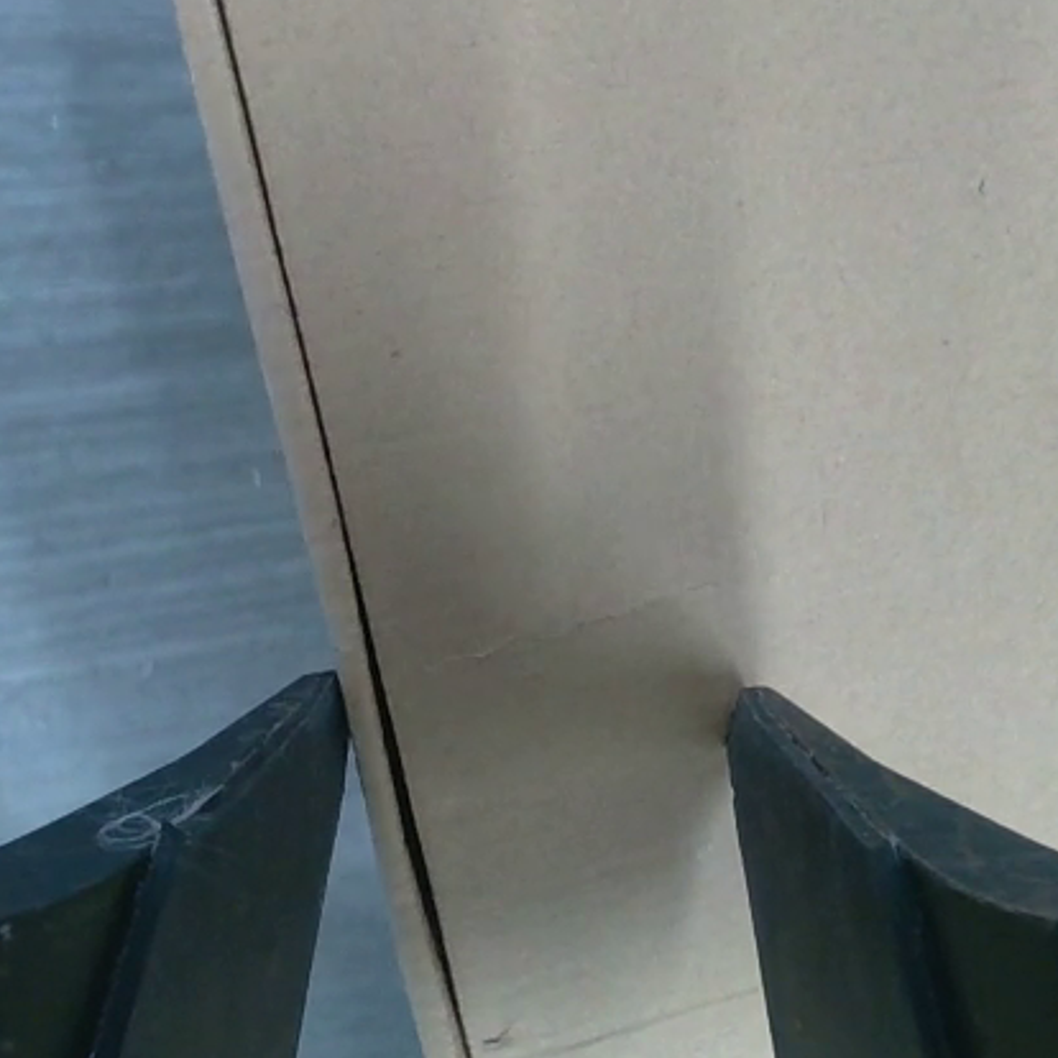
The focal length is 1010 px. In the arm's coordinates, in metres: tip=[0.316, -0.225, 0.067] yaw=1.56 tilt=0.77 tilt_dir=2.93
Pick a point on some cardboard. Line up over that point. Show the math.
Cardboard: at (854, 336)
Where the gripper would land: (530, 691)
Error right in the image ≈ 0.045 m
Error up in the image ≈ 0.053 m
Image right, in the arm's axes = (cos(yaw), sin(yaw)) = (cos(1.56), sin(1.56)) = (0.011, 1.000)
Image up, in the arm's axes = (-sin(yaw), cos(yaw)) = (-1.000, 0.011)
Move = error right · image right + error up · image up = 0.045 · (0.011, 1.000) + 0.053 · (-1.000, 0.011) = (-0.053, 0.046) m
New position = tip + move = (0.316, -0.225) + (-0.053, 0.046) = (0.263, -0.179) m
Length of the move = √((-0.053)² + 0.046²) = 0.070 m
Lined up already (within 0.02 m)? 0.070 ≥ 0.02, so no
